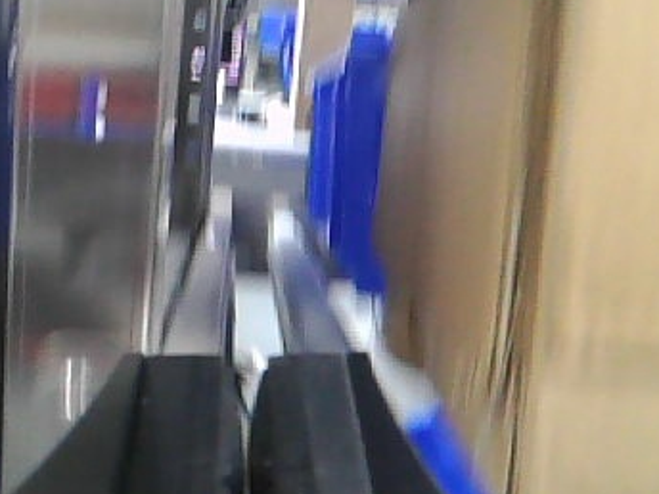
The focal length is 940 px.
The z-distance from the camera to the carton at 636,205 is 29.1 cm.
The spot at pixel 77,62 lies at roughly 26.9 cm from the camera.
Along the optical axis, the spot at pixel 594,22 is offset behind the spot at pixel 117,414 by 18.7 cm.
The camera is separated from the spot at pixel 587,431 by 30.4 cm.
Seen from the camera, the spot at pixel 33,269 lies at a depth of 28.3 cm.
